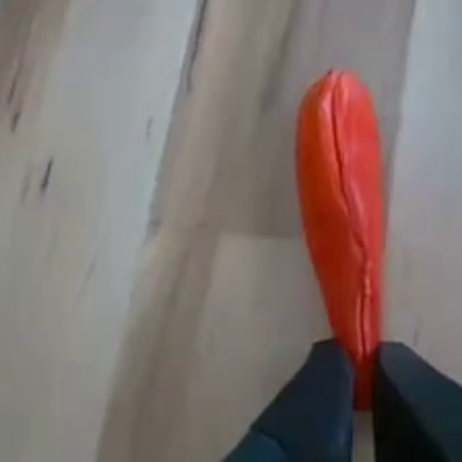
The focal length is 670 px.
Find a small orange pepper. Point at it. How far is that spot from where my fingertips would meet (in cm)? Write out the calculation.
Where the fingertips would meet: at (371, 372), depth ≈ 10.9 cm
Small orange pepper: at (339, 145), depth ≈ 11.5 cm
Forward = object depth - fingertip depth = 11.5 - 10.9 = 0.6 cm
Right of the fingertips ≈ -0.5 cm
Down from the fingertips ≈ -3.8 cm
Distance = sqrt(forward^2 + right^2 + down^2) = sqrt(0.6^2 + (-0.5)^2 + (-3.8)^2) = 3.9 cm
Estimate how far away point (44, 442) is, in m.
0.118
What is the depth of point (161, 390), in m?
0.118
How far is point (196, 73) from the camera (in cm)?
13.3
